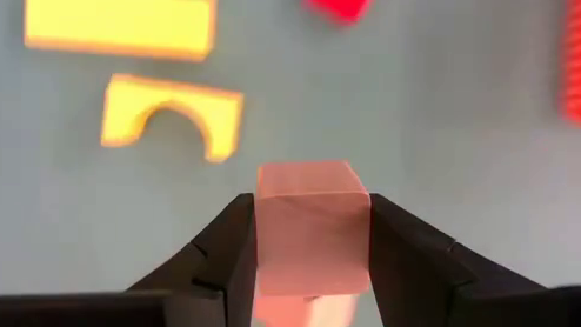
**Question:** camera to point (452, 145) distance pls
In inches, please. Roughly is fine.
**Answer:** It's roughly 9 in from the lens.

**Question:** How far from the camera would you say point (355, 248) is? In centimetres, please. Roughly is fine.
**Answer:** It's about 9 cm away.

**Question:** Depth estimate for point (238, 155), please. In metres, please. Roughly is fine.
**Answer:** 0.21 m from the camera.

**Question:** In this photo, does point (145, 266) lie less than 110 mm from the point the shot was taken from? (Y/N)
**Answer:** N

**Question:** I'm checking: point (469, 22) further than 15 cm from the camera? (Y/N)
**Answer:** Y

